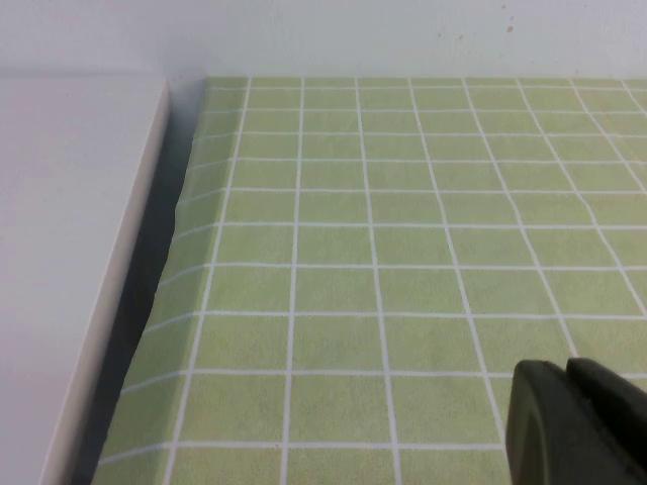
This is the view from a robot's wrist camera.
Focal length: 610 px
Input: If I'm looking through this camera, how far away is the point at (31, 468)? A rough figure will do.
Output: roughly 27 cm
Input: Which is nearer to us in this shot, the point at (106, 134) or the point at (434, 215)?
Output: the point at (434, 215)
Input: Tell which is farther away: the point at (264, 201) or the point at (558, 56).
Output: the point at (558, 56)
